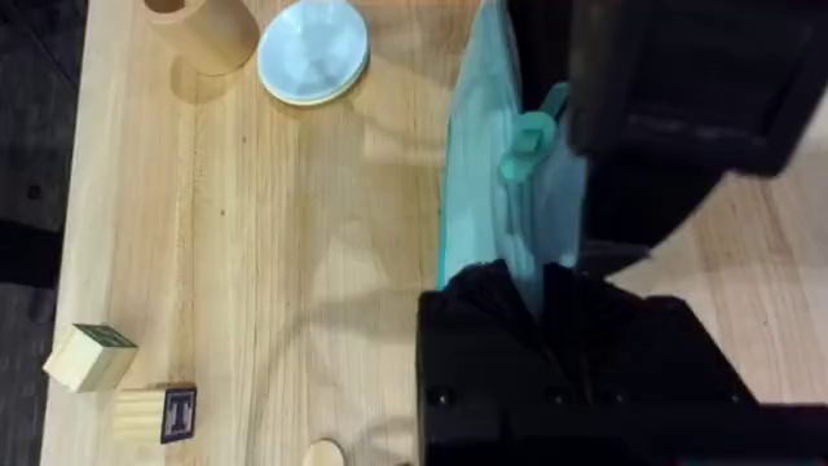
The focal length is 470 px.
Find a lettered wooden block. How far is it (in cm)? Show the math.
Pixel: (87, 363)
Edge pixels: (62, 340), (120, 378)
Apparent size = √((120 - 62)² + (378 - 340)²) = 69 px
Real size ≈ 4.0 cm
Depth = focal length × real size / apparent size = 470 × 4.0 / 69 = 27.2 cm
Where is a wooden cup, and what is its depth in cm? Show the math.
Pixel: (208, 27)
Edge pixels: (163, 37), (258, 37)
Apparent size = 258 - 163 = 95 px
Real size ≈ 6.3 cm
Depth = focal length × real size / apparent size = 470 × 6.3 / 95 = 31.2 cm
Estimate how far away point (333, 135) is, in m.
0.316
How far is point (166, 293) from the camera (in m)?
0.309
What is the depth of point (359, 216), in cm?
29.9
